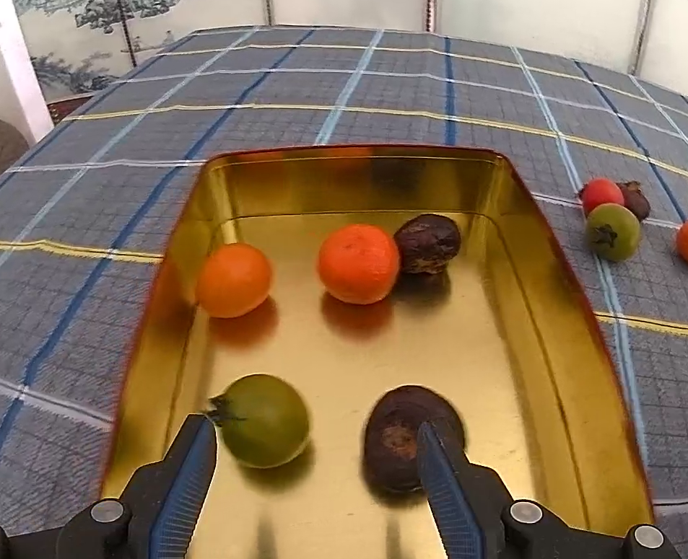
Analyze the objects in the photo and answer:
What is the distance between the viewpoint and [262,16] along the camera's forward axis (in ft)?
3.544

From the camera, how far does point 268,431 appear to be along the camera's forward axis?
14.7 cm

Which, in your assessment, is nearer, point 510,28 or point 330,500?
point 330,500

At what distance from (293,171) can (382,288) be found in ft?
0.299

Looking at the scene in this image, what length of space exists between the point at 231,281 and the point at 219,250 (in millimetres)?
19

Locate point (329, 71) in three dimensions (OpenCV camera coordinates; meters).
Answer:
(-0.013, -0.236, 0.465)

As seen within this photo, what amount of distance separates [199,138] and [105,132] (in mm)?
126

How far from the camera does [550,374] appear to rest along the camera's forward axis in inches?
7.55

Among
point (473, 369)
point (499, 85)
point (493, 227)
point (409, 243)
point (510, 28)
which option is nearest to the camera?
point (473, 369)

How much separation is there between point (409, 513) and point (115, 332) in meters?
0.171

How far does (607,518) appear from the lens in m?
0.125

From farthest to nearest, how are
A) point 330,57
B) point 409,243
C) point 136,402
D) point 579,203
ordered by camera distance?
point 330,57
point 579,203
point 409,243
point 136,402

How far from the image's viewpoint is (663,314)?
0.217 m

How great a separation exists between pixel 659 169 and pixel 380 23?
31.62 inches

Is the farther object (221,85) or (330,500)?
(221,85)

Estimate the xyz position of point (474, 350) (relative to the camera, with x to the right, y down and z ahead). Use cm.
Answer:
(6.3, 3.3, 20.4)

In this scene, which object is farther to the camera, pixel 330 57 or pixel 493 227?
pixel 330 57

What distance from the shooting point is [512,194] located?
230mm

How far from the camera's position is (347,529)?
5.81 inches

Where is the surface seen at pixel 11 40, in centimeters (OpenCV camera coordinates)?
(-120.9, -93.3, 112.8)

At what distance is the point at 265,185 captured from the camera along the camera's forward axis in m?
0.254

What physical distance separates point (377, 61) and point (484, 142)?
22.3cm

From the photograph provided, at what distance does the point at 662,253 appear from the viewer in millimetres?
257
